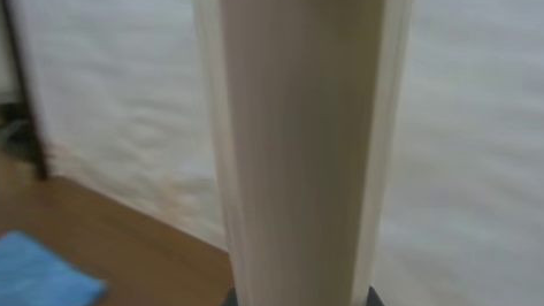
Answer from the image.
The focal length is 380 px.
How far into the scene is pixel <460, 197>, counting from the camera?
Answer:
42.6 cm
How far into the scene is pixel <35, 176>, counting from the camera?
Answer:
100.4 cm
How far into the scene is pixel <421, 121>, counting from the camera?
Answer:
43.0 cm
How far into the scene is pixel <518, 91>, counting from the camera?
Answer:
36.7 cm
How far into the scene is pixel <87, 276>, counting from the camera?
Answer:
65.4 cm
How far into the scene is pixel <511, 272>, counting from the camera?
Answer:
41.2 cm
